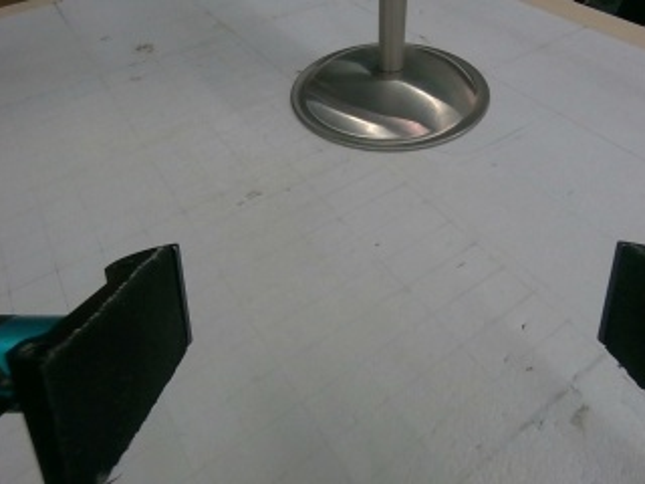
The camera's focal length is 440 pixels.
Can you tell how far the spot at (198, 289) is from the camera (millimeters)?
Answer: 226 mm.
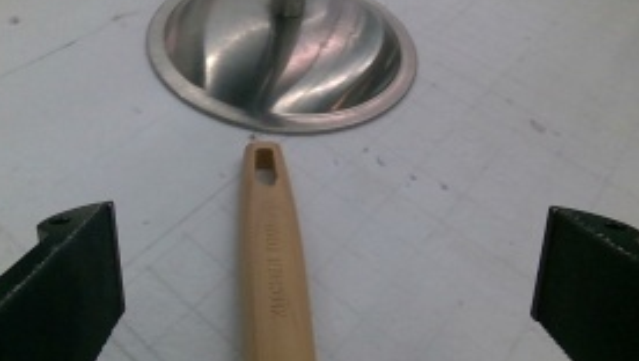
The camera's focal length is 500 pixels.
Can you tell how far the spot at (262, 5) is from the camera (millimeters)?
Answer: 289 mm.
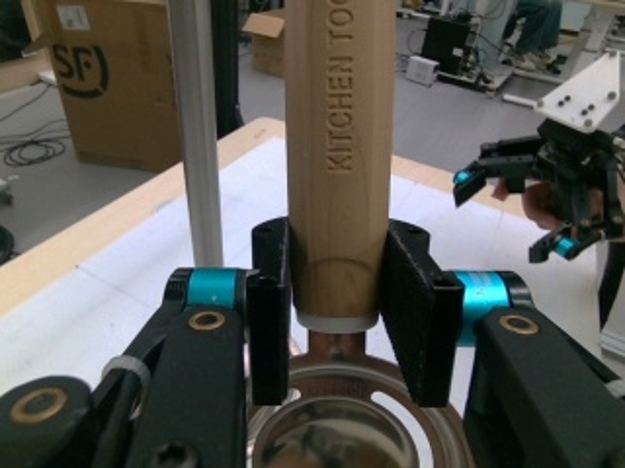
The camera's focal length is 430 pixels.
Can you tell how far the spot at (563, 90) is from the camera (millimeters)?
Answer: 379 mm.
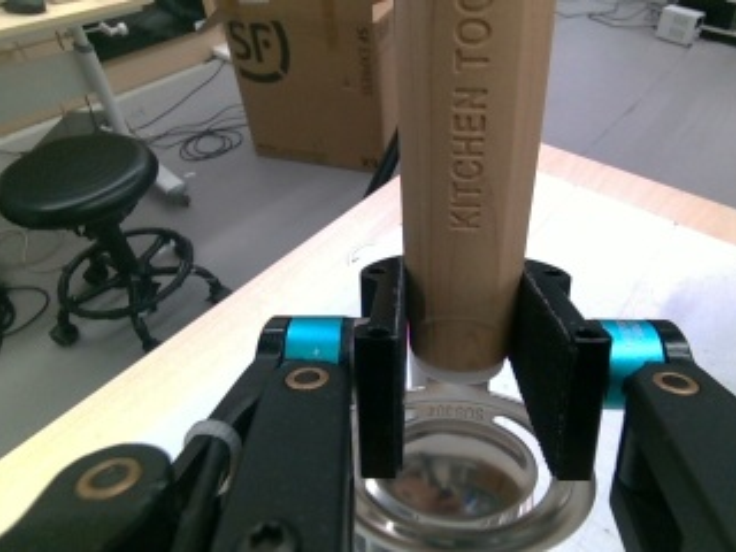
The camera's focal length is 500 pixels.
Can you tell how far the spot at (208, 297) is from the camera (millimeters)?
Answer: 1411 mm.
